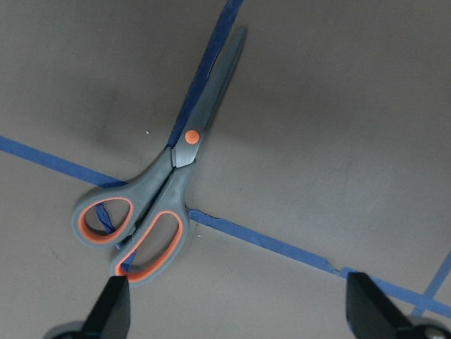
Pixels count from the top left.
how far sideways is the scissors from the tool tip
In mm, please. Reply in plain English.
The sideways correction needed to align the end effector with the scissors is 49 mm left.
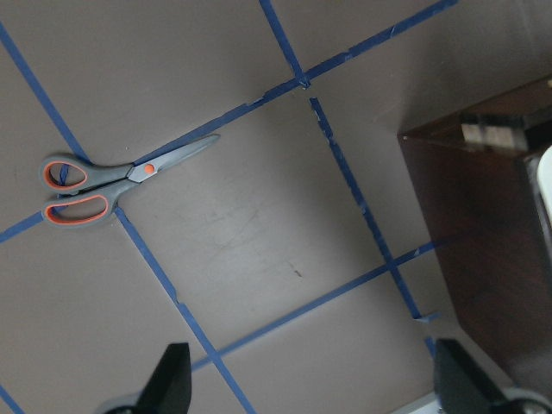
how far sideways is the scissors from the tool tip
In mm, please. Reply in plain English.
The sideways correction needed to align the end effector with the scissors is 179 mm left.
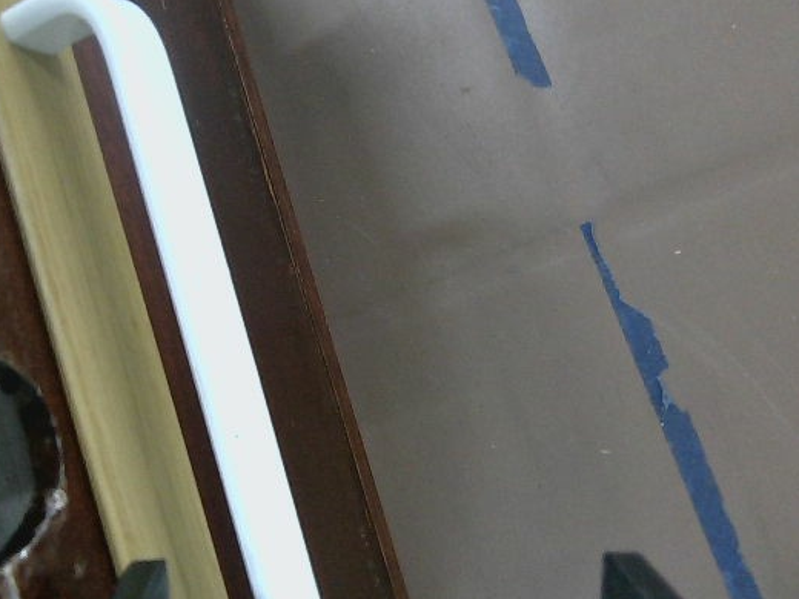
how far sideways is the white handle at <66, 13> from the tool tip
In mm, please. Reply in plain English.
The sideways correction needed to align the end effector with the white handle at <66, 13> is 65 mm left.
